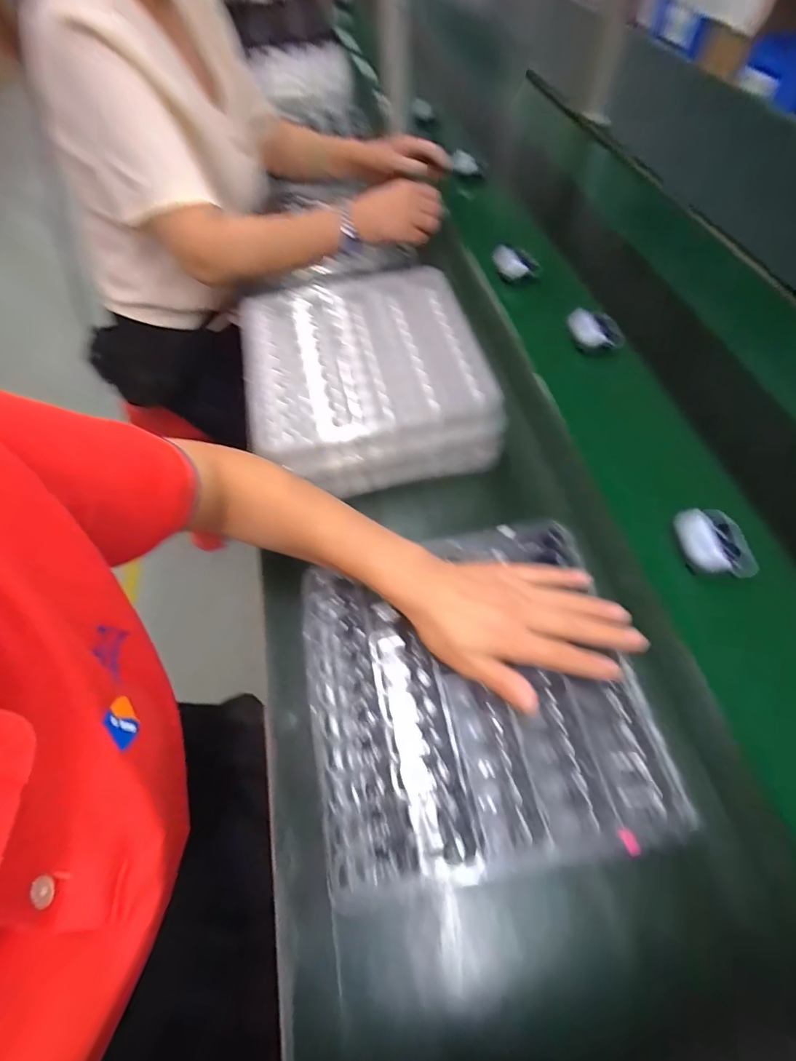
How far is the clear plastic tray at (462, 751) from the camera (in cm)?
37.6
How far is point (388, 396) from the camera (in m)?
0.513
